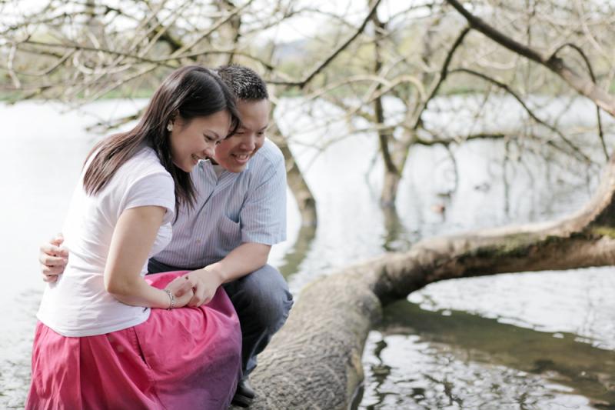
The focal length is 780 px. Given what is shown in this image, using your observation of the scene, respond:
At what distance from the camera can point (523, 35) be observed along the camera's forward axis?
6.89 meters

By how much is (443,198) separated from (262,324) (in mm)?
8501

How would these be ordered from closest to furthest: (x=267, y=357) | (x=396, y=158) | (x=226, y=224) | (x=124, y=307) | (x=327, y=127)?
1. (x=124, y=307)
2. (x=226, y=224)
3. (x=267, y=357)
4. (x=327, y=127)
5. (x=396, y=158)

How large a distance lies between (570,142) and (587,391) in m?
4.66

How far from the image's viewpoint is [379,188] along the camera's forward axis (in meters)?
12.2

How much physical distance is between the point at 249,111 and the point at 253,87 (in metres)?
0.08

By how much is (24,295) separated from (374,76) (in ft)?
12.4

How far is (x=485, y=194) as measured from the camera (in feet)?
37.6

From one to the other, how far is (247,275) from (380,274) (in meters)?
2.89

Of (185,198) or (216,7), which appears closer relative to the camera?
(185,198)

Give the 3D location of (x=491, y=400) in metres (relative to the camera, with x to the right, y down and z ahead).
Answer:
(0.95, 1.00, 3.99)

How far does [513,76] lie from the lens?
8141 mm

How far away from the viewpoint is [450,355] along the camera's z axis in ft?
15.7

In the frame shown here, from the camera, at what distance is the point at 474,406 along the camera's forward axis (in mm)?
3920

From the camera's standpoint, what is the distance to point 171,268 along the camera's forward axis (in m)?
3.05

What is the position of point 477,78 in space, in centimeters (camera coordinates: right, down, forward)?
(239, -178, 1095)

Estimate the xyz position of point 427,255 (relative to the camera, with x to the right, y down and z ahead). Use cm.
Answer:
(87, 36, 562)

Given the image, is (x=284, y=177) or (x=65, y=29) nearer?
(x=284, y=177)

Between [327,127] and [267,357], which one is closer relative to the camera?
[267,357]

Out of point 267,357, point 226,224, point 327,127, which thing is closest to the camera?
point 226,224

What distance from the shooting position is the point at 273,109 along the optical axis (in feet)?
28.2

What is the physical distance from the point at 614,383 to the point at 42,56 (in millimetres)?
6660

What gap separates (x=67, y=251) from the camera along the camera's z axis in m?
2.43
